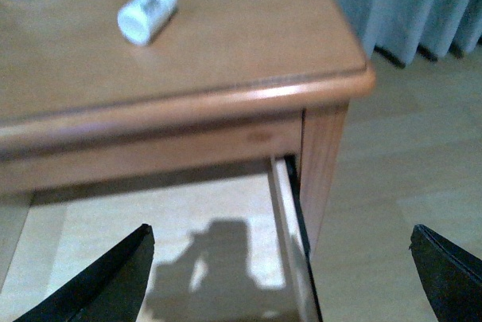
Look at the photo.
In the image from the wrist camera, what shift lines the gripper up on the bottle? In m, please. Use signs: + is left and down.

[+0.097, -0.049]

How far forward is the bottle, measured from the fingertips along where the gripper points? In m, please.

0.212

